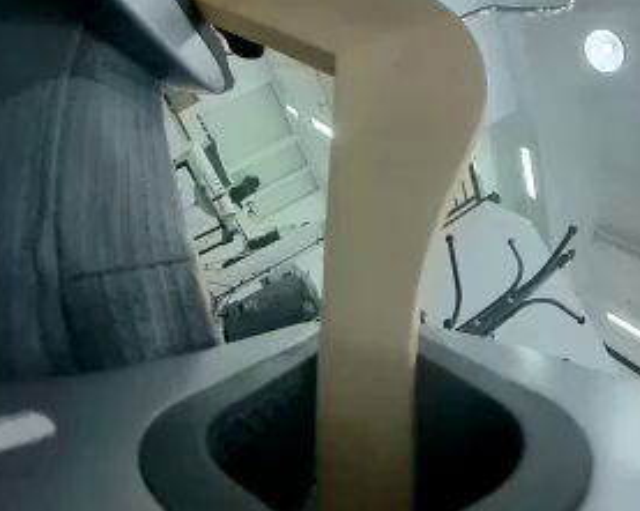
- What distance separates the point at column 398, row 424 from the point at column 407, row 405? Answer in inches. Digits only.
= 0.2
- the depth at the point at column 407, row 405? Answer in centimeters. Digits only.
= 9.3
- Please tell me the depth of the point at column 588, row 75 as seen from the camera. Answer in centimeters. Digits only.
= 312.7
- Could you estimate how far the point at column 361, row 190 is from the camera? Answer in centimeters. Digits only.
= 9.5
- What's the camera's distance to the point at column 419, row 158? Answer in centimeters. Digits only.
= 9.1
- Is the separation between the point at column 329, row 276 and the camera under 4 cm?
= No.
